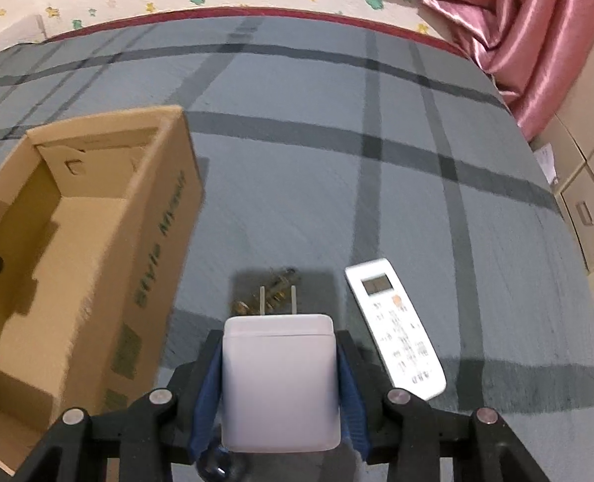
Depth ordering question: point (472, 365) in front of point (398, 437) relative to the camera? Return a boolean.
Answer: false
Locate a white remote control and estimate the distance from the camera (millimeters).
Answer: (395, 328), 243 mm
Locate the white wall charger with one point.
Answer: (281, 387)
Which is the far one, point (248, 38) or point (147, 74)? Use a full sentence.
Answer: When point (248, 38) and point (147, 74) are compared by camera distance, the farther is point (248, 38).
